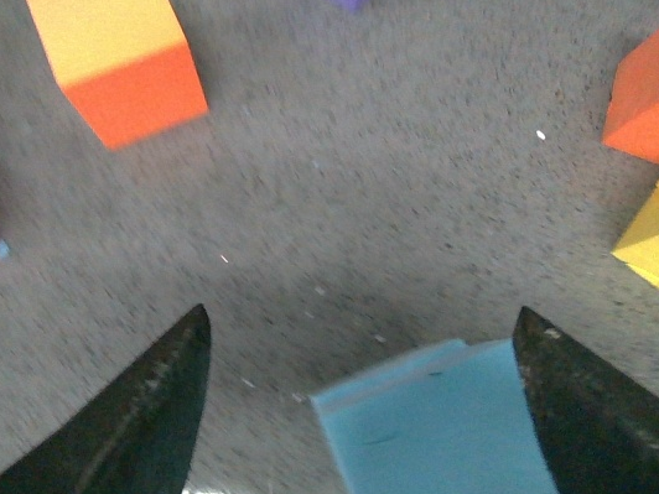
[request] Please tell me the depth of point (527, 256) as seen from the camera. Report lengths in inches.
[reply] 11.0
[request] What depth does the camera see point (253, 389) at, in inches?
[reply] 9.5
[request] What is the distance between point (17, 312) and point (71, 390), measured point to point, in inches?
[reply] 1.9
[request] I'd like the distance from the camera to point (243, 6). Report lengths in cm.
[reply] 31.9
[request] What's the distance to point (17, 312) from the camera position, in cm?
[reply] 24.1
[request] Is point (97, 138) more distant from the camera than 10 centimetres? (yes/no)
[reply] Yes
